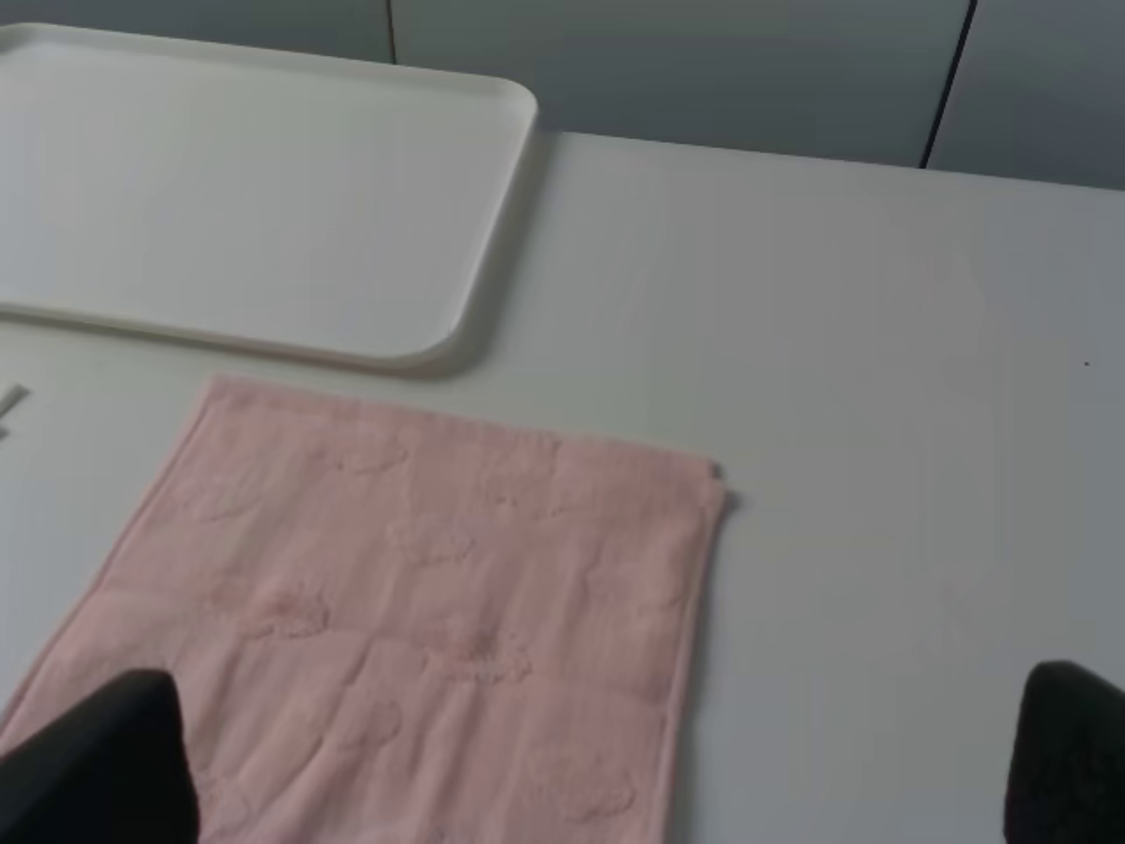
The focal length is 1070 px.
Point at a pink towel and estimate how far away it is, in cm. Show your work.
Position in the image: (424, 616)
Edges: (92, 590), (684, 687)
Apparent span = √((684 − 92)² + (687 − 590)²) = 600 px
Physical span ≈ 23.1 cm
Depth = focal length × physical span / apparent span = 1070 × 23.1 / 600 = 41.2 cm
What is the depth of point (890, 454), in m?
0.481
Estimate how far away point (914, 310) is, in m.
0.542
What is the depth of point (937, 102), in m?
0.684
